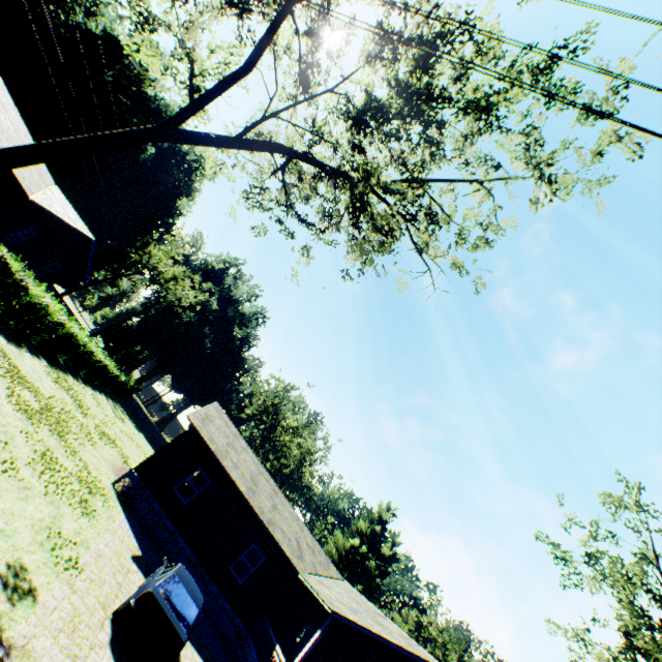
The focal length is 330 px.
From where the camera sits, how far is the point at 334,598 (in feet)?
51.0

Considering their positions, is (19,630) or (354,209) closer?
(19,630)

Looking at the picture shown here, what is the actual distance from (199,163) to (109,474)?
75712mm

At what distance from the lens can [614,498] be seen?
19.8 m

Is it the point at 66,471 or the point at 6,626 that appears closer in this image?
the point at 6,626

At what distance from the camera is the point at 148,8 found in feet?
33.9

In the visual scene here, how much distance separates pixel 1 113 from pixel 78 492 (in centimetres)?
2097

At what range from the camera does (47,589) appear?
279 inches

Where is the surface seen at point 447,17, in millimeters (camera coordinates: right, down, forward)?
(3724, -10048, 10594)

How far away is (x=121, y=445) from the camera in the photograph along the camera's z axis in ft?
82.8

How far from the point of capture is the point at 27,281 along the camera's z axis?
52.1 feet

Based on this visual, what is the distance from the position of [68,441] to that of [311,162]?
1610 cm

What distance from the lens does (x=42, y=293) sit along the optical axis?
57.3 ft

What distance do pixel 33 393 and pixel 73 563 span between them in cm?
906

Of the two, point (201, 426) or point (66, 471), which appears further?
point (201, 426)

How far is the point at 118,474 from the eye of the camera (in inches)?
739

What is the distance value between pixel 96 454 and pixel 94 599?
35.6ft

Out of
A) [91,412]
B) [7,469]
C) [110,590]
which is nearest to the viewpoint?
[7,469]

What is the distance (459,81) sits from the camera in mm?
10148

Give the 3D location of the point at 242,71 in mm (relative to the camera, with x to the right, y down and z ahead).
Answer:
(-3089, -9051, 11562)

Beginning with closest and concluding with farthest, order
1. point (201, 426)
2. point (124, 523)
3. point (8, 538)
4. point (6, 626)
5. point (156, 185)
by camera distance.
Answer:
point (6, 626), point (8, 538), point (124, 523), point (201, 426), point (156, 185)

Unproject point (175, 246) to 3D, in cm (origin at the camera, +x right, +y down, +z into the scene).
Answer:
(-2375, -1286, 5050)

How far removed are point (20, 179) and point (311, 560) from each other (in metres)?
28.1
